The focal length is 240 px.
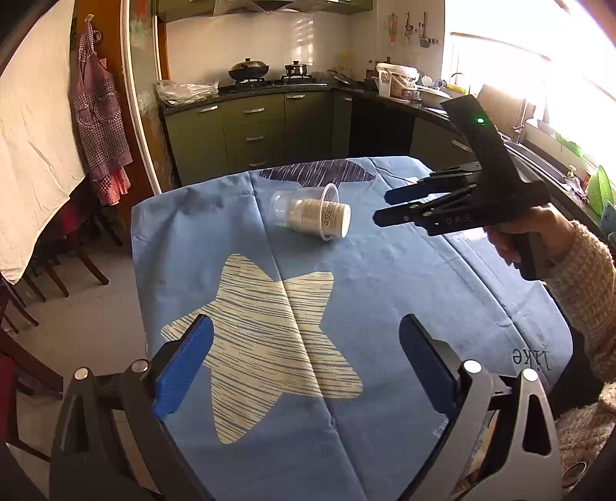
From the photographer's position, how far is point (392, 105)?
41.29 inches

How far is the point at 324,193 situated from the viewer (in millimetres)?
302

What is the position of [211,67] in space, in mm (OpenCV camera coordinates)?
(-814, -1600, 1455)

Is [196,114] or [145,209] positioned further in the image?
[196,114]

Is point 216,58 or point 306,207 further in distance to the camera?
point 216,58

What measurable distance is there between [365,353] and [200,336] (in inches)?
6.74

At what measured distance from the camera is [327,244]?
12.81 inches

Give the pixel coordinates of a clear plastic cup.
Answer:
(308, 209)

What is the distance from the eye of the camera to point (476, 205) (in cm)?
14.7

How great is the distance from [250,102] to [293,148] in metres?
0.53

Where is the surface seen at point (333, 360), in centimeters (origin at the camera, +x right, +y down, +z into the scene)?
(2.7, 10.4, 21.2)

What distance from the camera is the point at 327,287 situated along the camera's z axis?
0.903 ft

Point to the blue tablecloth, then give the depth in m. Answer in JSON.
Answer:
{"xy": [385, 278], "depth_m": 0.284}

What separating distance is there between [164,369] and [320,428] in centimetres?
15.9

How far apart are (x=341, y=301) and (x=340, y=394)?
0.10 metres

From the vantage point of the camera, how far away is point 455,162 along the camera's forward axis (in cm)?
84.0

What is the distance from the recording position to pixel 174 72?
53.03 inches

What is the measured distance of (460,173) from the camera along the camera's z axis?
0.692ft

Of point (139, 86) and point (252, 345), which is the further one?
point (139, 86)

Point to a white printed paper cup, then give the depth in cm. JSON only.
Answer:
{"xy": [333, 219], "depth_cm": 29.4}
